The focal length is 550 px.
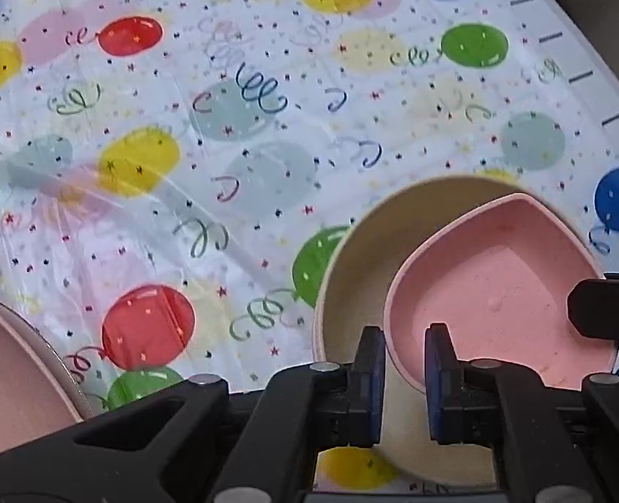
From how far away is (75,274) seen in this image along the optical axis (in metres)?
0.271

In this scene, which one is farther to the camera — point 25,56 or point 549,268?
point 25,56

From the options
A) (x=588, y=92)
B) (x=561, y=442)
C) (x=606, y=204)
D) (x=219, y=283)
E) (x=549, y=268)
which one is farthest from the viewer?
(x=588, y=92)

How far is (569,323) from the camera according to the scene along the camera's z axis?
176 mm

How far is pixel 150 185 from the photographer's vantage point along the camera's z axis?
0.947ft

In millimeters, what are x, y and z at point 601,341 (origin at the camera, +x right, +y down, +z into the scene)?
(100, 33, 170)

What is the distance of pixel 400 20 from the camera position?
0.342 m

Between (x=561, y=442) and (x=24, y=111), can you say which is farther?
(x=24, y=111)

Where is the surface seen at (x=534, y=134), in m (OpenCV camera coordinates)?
(0.139, -0.072, 0.315)

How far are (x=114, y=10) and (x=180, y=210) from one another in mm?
159

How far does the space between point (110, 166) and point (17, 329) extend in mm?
118

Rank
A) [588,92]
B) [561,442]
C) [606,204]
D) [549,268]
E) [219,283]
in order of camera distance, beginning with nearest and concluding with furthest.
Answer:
[561,442] < [549,268] < [219,283] < [606,204] < [588,92]

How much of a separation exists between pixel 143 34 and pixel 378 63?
153 millimetres

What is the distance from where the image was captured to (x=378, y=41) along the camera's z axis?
33.4 centimetres

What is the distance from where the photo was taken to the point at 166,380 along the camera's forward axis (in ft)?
0.841

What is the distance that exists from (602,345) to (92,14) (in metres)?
0.353

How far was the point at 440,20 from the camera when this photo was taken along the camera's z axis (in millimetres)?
343

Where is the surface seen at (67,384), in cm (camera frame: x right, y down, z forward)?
(-10.2, 5.6, 20.9)

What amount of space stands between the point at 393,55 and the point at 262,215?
13.7 centimetres

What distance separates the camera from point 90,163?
0.292 m

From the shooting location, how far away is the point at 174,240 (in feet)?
0.919

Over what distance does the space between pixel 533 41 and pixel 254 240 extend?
233 mm
